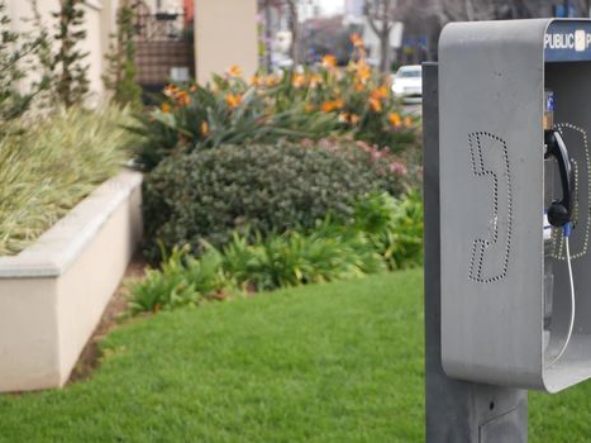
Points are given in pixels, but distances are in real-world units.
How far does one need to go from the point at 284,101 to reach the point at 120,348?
6.90 metres

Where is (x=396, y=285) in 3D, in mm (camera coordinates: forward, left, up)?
(9630, -764, -483)

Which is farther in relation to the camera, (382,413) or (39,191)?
(39,191)

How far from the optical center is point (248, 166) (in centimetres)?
1131

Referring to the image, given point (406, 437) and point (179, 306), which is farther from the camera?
point (179, 306)

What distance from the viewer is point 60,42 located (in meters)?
15.8

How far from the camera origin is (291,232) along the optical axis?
1096 cm

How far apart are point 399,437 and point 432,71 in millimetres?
2574

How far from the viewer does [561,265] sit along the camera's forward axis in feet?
14.5

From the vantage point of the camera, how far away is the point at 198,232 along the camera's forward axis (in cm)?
1113

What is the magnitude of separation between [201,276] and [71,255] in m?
2.26

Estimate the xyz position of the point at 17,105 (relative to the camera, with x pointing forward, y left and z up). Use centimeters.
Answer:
(987, 213, 89)

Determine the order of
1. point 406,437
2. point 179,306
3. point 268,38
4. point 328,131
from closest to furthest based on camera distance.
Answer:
1. point 406,437
2. point 179,306
3. point 328,131
4. point 268,38

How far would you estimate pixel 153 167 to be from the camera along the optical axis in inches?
525

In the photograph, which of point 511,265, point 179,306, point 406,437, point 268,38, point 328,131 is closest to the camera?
point 511,265

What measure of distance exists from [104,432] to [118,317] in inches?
118

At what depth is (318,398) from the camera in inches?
258

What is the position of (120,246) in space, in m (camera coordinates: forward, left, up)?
(10.75, 1.46, -0.21)

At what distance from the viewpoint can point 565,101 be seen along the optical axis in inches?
174

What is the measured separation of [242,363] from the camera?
285 inches

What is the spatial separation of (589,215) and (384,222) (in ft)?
23.4

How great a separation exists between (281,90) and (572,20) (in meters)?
10.9

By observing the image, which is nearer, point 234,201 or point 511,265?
point 511,265
